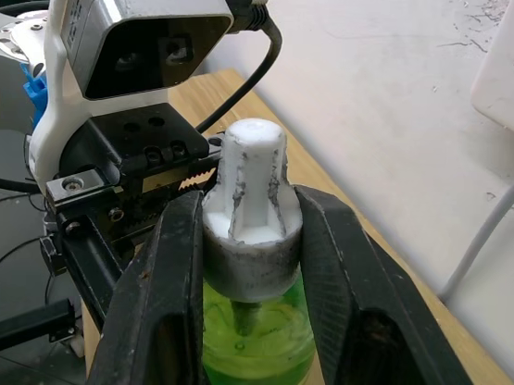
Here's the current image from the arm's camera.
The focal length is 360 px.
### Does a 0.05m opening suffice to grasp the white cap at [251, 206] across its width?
Yep

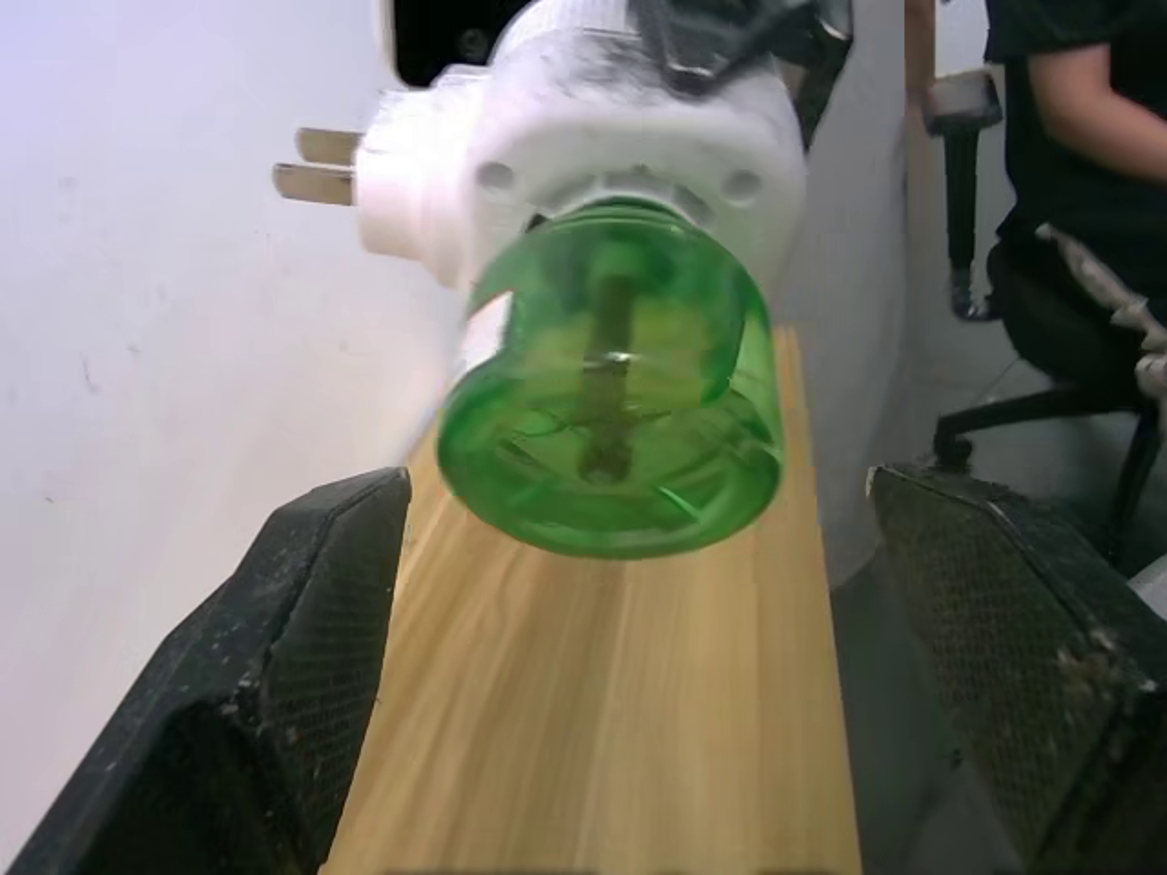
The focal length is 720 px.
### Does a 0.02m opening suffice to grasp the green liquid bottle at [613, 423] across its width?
Nope

